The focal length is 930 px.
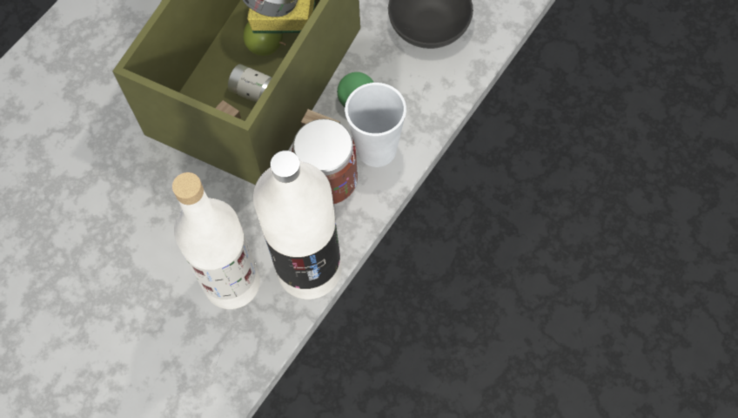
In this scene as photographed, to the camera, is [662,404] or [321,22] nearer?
[321,22]

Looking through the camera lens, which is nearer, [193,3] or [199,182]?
[199,182]

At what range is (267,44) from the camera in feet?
4.432

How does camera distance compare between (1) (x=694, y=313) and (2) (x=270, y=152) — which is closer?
(2) (x=270, y=152)

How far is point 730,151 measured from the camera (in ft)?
6.885

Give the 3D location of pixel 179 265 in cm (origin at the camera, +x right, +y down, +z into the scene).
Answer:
(-25.7, 7.6, 126.2)

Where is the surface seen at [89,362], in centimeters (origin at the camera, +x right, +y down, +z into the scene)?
(-36.4, 20.0, 120.9)

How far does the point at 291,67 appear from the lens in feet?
3.938

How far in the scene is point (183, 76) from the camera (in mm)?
1360

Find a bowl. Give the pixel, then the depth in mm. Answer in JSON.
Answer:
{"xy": [430, 21], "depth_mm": 1410}

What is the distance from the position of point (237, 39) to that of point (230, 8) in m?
0.051

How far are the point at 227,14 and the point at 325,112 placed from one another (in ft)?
0.738

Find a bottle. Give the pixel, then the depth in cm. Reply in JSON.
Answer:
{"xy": [214, 245], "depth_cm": 105.4}

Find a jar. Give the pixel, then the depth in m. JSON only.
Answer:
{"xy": [329, 154], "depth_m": 1.208}

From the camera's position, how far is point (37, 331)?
48.35 inches

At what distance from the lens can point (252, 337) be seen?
121.8 centimetres

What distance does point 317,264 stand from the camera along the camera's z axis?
1.132 metres

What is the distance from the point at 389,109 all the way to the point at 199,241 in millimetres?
361

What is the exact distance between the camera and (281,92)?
1206 millimetres

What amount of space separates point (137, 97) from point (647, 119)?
1311mm
